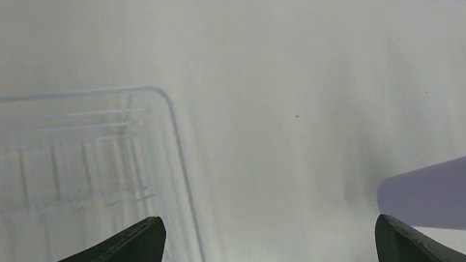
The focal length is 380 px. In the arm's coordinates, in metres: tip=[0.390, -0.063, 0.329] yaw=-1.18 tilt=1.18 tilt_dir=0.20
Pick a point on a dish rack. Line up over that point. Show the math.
Dish rack: pixel (60, 171)
Spot straight below the gripper: (157, 261)
Error right in the picture ≈ -0.110 m
Error up in the picture ≈ 0.091 m
Picture right, in the arm's axes = (cos(yaw), sin(yaw)) = (cos(-1.18), sin(-1.18)) = (0.381, -0.925)
Picture up, in the arm's axes = (-sin(yaw), cos(yaw)) = (0.925, 0.381)
Move = error right × picture right + error up × picture up = -0.110 × (0.381, -0.925) + 0.091 × (0.925, 0.381) = (0.042, 0.136) m
Goal = tip + move = (0.390, -0.063) + (0.042, 0.136) = (0.432, 0.073) m
Distance to move = √(0.042² + 0.136²) = 0.142 m
Lined up already (within 0.02 m)? 0.142 ≥ 0.02, so no
